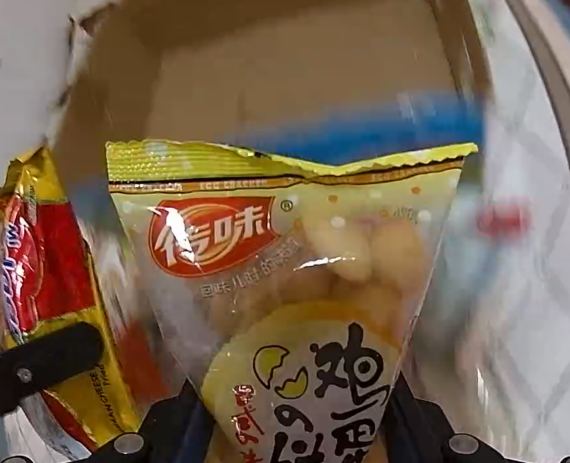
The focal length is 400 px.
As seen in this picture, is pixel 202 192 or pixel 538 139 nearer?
pixel 202 192

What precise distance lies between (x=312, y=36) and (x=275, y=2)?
2.37 inches

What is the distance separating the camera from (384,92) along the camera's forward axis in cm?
31.9

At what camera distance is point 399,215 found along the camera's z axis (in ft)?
0.253

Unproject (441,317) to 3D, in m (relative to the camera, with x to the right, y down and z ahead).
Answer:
(0.102, 0.055, 0.245)

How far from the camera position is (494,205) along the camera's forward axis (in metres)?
0.248

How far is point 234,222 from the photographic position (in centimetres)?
7.9

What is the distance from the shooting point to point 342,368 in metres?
0.079

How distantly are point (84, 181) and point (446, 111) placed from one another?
30.9 cm

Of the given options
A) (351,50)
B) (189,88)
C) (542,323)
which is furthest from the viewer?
(189,88)

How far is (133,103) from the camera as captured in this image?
41.2 cm

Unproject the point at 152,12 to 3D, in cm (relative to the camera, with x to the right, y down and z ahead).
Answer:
(-14.9, -24.9, 39.1)

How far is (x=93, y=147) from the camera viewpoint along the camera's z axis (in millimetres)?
358

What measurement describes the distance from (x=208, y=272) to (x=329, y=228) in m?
0.026

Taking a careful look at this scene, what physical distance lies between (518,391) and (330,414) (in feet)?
0.656

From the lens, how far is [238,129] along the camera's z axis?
373 millimetres

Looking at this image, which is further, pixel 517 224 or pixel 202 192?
pixel 517 224
